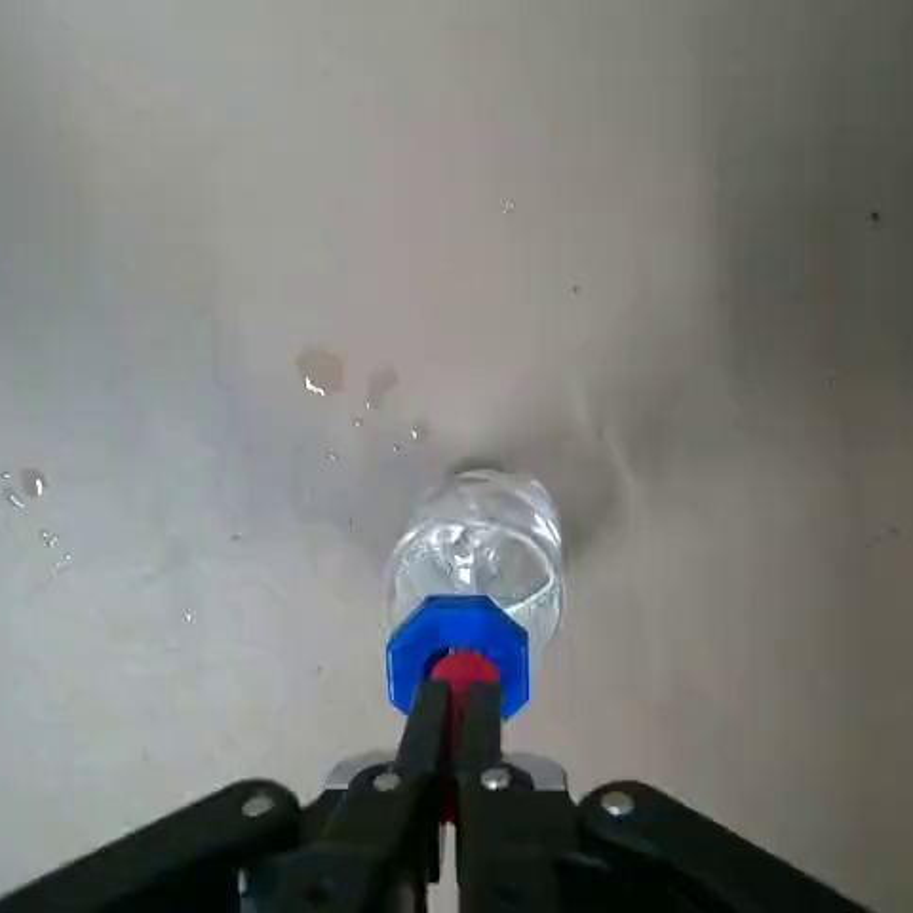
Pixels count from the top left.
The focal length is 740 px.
to point at the blue collar @ (453, 641) how must the gripper move in left right and up down
Roughly is fine.
left by 0 cm; up by 1 cm

how far ahead of the gripper tips is the blue collar @ (453, 641) along its axis
Roughly is fine.
2 cm

